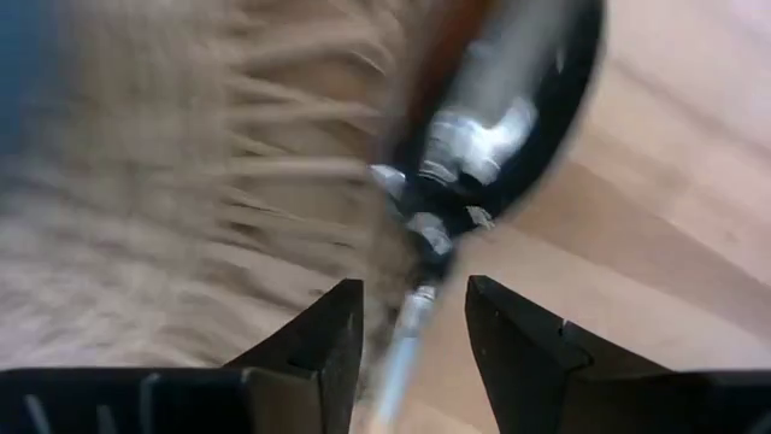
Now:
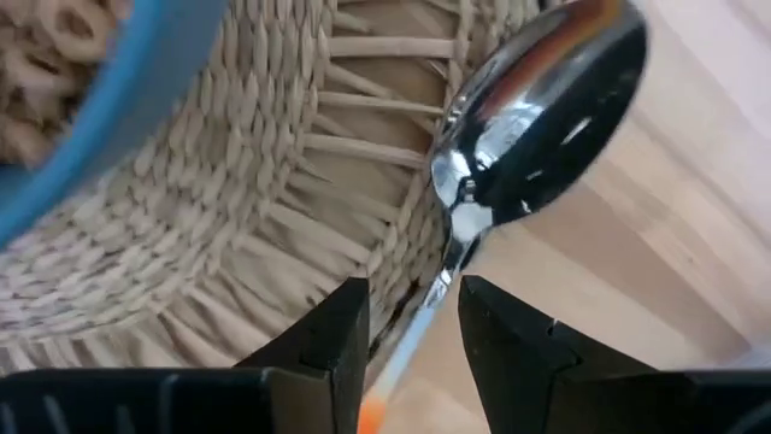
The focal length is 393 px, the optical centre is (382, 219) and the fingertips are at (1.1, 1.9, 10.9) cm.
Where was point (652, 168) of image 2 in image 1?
[659, 131]
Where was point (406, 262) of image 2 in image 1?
[378, 286]
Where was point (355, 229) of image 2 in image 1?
[313, 259]
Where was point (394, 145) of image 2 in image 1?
[332, 154]
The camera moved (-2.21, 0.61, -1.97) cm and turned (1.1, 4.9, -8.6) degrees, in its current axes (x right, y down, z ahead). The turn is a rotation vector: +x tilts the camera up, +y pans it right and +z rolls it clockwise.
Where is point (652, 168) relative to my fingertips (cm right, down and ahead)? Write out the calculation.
In image 1: (659, 131)
Lens distortion: small
With the camera's turn undone = (659, 131) rotated by (-1.1, -4.9, 8.6) degrees = (619, 181)
Disparity in x = 619 - 652 = -33 px
Pixels from centre = 619 - 382 = 237 px
Depth = (focal length × move right - pixels from centre × move ahead) / disparity = (393 × (-2.21) - 237 × (-1.97)) / (-33) = (-868.53 - (-466.89)) / (-33) = -401.64 / (-33) = 12.2 cm
Right of the camera = (x - centre x) × depth / focal length = (652 - 382) × 12.2 / 393 = 8.4 cm
Down from the camera = (y - centre y) × depth / focal length = (168 - 219) × 12.2 / 393 = -1.6 cm
From the fingertips = (right, down, depth) - fingertips = (8.4, -1.6, 12.2) - (1.1, 1.9, 10.9) = (7.3, -3.5, 1.3) cm
Between the fingers? no
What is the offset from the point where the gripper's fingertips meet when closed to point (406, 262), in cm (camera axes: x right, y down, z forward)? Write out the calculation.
In image 1: (378, 286)
Lens distortion: small
With the camera's turn undone = (378, 286) rotated by (-1.1, -4.9, 8.6) degrees = (334, 290)
Disparity in x = 334 - 406 = -72 px
Pixels from centre = 334 - 382 = -48 px
Depth = (focal length × move right - pixels from centre × move ahead) / disparity = (393 × (-2.21) - (-48) × (-1.97)) / (-72) = (-868.53 - 94.56) / (-72) = -963.09 / (-72) = 13.4 cm
Right of the camera = (x - centre x) × depth / focal length = (406 - 382) × 13.4 / 393 = 0.8 cm
Down from the camera = (y - centre y) × depth / focal length = (262 - 219) × 13.4 / 393 = 1.5 cm
From the fingertips = (right, down, depth) - fingertips = (0.8, 1.5, 13.4) - (1.1, 1.9, 10.9) = (-0.3, -0.4, 2.5) cm
Between the fingers? no
